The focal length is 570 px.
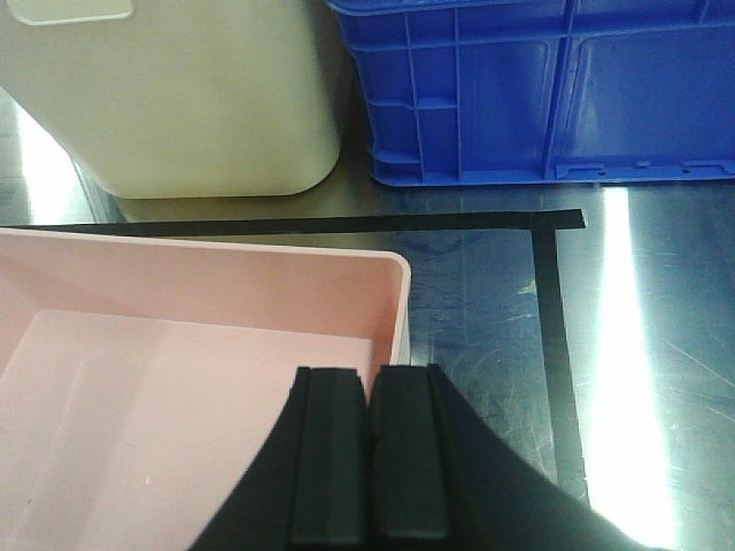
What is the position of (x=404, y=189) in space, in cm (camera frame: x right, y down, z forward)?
(3.3, -5.6, 46.7)

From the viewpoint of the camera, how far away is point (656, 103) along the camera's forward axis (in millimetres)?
363

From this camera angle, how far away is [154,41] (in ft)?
1.110

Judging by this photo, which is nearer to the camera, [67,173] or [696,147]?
[696,147]

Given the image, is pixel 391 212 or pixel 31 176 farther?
pixel 31 176

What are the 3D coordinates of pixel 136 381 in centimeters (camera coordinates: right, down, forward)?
(-16.2, 8.8, 40.4)

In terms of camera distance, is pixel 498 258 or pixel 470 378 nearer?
pixel 470 378

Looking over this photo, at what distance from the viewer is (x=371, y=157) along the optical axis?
465 millimetres

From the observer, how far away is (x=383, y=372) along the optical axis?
111 mm

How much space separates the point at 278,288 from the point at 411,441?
27.2 centimetres

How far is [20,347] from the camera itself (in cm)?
43.9

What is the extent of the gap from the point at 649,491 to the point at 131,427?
32.4cm

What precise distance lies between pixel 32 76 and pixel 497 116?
0.312m

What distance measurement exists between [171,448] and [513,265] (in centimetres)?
26.7

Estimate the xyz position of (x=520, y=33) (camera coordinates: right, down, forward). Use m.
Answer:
(0.092, -0.132, 0.334)

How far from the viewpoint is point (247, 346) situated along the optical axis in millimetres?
406

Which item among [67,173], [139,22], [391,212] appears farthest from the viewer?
[67,173]

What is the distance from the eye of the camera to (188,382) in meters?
0.397

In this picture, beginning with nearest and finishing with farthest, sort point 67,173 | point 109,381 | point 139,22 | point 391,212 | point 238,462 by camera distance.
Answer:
point 139,22, point 238,462, point 109,381, point 391,212, point 67,173

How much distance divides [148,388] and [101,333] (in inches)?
2.66

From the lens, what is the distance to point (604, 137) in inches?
15.52

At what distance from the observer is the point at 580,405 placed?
0.352m

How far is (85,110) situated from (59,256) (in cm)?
10.6
